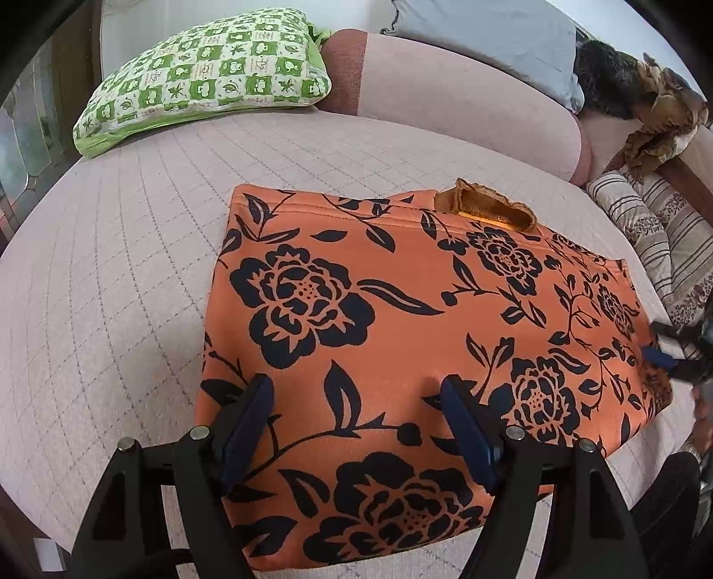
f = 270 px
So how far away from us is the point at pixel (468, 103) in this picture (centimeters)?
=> 44.9
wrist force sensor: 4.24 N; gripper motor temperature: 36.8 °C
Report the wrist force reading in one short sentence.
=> The wrist force sensor reads 4.24 N.
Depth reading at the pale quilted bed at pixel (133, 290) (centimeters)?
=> 14.7
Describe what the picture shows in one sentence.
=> A gripper's dark jaws reach toward an orange fabric item with black flowers, laid on a pale quilted surface with pillows and other fabrics around it.
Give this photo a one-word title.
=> Laundry
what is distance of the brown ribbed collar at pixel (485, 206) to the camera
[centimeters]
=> 26.1
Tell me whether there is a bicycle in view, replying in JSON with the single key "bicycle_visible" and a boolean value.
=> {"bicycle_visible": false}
